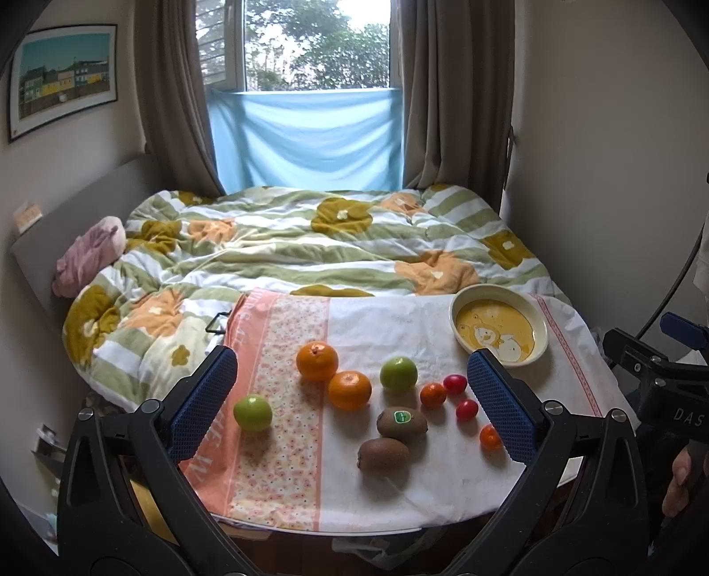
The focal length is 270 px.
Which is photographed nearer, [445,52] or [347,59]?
[445,52]

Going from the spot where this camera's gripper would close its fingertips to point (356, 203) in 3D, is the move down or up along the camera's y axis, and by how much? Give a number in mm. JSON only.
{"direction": "up", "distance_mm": 321}

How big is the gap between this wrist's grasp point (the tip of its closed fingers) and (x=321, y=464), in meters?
0.26

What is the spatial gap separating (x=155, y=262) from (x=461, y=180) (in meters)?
1.49

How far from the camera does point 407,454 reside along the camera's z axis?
0.27m

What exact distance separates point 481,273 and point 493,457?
67.7 centimetres

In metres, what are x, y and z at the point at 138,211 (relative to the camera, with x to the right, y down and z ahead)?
(-1.048, -0.292, 1.006)

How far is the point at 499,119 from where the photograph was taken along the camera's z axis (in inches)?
46.07

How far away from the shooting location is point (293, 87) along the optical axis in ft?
4.18

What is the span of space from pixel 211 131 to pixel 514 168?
173.5 cm

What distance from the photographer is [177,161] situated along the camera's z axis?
1252mm

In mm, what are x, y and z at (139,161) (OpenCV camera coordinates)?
(-1217, -626, 1105)

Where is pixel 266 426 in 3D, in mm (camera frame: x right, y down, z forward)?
(-113, 203, 302)

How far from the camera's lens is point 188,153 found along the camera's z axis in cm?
123.4

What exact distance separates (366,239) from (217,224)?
0.65 metres

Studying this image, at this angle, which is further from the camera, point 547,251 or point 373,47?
point 373,47

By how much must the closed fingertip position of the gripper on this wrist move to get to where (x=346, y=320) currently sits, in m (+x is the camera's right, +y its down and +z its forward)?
(-0.012, 0.053, 0.349)

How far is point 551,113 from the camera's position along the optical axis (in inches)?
33.20

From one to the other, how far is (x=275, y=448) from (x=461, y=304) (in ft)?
1.31

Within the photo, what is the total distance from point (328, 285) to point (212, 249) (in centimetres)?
51.4

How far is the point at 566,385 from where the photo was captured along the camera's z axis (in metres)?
0.33

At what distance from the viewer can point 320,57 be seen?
1.17 meters

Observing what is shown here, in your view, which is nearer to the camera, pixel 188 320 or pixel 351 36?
pixel 188 320

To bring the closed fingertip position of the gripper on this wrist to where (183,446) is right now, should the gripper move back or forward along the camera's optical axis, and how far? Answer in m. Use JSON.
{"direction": "back", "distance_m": 0.070}

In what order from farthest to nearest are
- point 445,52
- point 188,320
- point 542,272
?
point 445,52, point 542,272, point 188,320

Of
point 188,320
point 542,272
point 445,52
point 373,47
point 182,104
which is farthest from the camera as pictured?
point 373,47

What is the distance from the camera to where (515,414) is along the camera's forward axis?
6.8 centimetres
